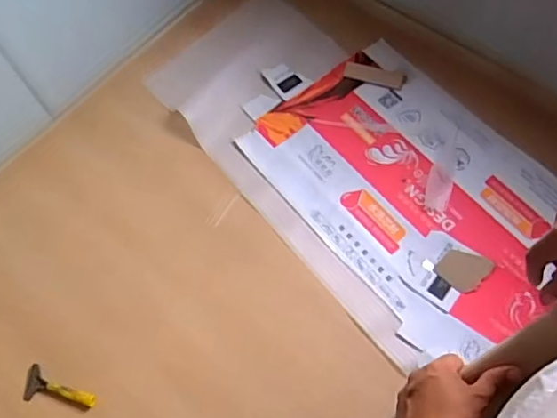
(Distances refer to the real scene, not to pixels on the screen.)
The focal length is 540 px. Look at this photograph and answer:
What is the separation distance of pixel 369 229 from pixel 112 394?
88.1cm

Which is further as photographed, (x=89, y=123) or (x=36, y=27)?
(x=89, y=123)

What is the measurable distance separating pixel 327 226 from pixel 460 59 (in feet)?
2.224

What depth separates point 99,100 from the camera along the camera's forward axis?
1.794 m

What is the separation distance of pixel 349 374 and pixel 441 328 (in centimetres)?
28.5

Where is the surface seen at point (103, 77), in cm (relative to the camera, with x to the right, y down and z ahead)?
(-58.8, -44.0, 178.6)

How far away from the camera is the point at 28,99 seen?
1.721m

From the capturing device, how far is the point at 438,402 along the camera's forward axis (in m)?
0.542

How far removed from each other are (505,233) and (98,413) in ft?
4.140

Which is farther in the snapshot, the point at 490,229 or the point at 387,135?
the point at 387,135

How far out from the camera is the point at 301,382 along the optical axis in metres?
1.485

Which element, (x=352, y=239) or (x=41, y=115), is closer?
(x=352, y=239)

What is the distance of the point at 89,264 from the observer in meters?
1.599

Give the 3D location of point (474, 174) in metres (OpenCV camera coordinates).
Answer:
(0.596, -0.104, 1.644)

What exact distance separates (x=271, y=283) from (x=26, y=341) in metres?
0.733

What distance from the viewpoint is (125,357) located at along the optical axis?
1.509 meters

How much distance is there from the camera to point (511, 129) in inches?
69.14

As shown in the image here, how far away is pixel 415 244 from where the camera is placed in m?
1.585

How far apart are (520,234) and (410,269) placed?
12.96 inches

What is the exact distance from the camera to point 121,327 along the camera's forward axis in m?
1.536

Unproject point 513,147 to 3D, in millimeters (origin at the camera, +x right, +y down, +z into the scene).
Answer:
(728, -192, 1682)
